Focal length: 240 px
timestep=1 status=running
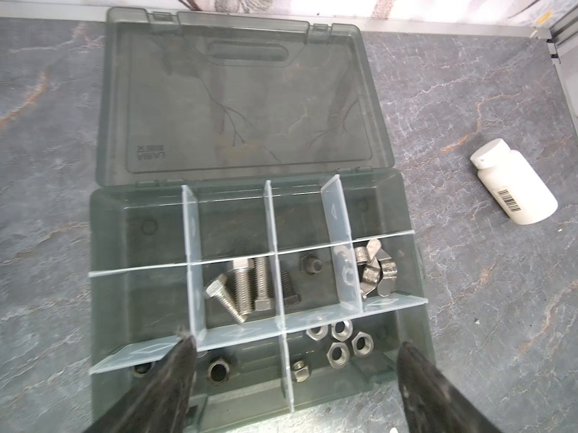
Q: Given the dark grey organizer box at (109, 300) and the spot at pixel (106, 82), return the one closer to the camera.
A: dark grey organizer box at (109, 300)
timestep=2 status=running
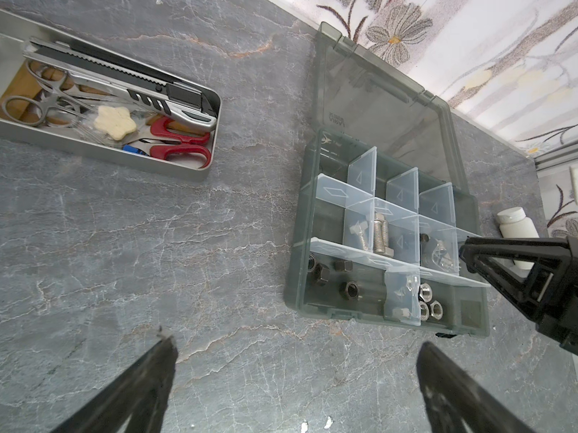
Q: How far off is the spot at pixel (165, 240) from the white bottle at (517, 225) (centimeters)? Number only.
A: 58.1
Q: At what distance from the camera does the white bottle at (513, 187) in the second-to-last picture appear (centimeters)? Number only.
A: 29.6
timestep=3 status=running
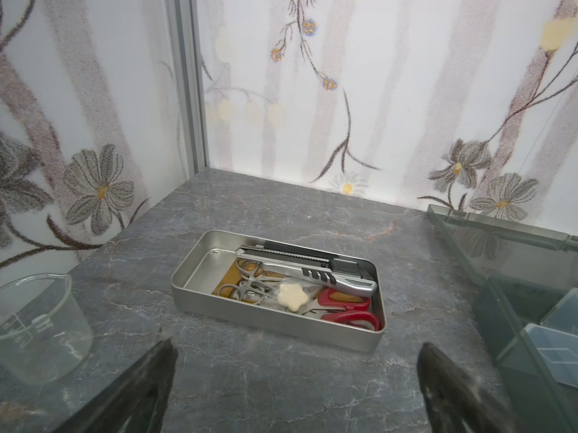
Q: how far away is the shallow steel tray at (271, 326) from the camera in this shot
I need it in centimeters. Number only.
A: 21.6
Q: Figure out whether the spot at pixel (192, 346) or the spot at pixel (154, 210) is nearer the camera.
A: spot at pixel (192, 346)
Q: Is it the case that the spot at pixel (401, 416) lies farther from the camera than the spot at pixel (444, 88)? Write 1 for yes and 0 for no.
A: 0
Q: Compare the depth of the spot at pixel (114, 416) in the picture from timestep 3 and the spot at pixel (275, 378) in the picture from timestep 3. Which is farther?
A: spot at pixel (275, 378) in the picture from timestep 3
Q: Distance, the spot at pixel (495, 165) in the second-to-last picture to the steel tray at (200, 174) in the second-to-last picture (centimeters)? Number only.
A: 61.6
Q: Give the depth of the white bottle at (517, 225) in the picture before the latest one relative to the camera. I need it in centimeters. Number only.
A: 44.1
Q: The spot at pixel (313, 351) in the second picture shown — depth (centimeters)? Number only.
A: 26.4
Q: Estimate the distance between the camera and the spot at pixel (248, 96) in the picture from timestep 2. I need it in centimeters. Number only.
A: 29.6
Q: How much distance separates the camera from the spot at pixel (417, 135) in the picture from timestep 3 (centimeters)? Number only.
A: 42.2
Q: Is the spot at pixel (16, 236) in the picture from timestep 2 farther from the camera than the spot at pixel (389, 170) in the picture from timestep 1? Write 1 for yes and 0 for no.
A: 0
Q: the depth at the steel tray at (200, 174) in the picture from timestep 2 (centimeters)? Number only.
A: 23.3
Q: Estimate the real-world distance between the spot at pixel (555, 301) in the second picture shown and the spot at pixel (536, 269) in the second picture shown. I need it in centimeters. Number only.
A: 2.7
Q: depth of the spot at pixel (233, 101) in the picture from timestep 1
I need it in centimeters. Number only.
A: 28.0
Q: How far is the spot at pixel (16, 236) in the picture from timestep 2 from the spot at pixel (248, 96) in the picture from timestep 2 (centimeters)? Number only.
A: 24.4
